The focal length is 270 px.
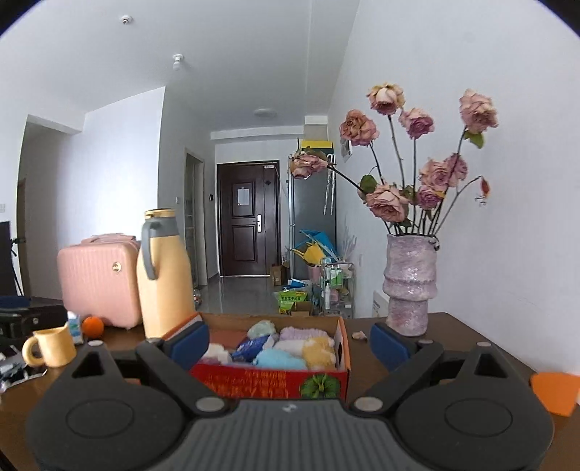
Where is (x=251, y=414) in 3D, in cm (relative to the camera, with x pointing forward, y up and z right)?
(5.6, -3.6, -0.9)

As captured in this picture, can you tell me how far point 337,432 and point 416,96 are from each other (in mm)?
1124

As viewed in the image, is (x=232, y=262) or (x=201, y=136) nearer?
(x=201, y=136)

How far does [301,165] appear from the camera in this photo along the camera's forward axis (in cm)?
47.4

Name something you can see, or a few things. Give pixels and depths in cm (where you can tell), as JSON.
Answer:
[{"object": "vase", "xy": [411, 286], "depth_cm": 56.3}, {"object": "box", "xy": [270, 380], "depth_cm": 35.6}, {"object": "worktop", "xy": [453, 337], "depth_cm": 55.3}, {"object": "yellow-and-white plush", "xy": [319, 349], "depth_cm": 44.3}, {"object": "light blue plush", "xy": [277, 359], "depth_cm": 40.5}, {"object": "blue packet", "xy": [253, 346]}]

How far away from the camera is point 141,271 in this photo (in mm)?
555

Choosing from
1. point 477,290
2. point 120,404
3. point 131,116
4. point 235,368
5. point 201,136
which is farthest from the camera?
point 201,136

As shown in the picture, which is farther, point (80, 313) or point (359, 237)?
point (359, 237)

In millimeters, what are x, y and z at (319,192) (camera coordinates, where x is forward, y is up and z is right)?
(3130, 799, 344)

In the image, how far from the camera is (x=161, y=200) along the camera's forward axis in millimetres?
2776

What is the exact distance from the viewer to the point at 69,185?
2.60 m

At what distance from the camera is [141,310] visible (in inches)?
23.26

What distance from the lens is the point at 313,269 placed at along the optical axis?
2804mm

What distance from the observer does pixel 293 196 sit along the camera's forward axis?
316.4 cm

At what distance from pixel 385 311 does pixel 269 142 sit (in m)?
4.22

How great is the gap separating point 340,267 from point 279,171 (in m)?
3.17

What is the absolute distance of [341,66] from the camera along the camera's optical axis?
2.13 m

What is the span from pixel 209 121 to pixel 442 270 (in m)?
4.25
